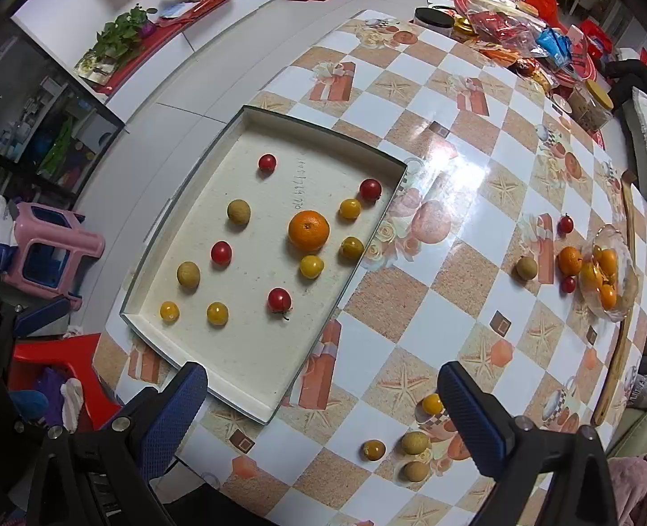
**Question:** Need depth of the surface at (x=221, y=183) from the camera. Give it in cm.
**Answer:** around 30.3 cm

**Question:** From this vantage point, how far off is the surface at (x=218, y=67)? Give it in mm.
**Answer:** around 1119 mm

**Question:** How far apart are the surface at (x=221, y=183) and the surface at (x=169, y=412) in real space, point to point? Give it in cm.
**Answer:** around 28.1 cm

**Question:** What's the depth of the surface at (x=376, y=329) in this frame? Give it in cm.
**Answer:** around 26.2 cm

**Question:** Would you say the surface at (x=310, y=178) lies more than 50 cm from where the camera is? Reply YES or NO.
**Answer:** NO

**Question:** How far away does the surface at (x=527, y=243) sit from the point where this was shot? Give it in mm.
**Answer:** around 265 mm

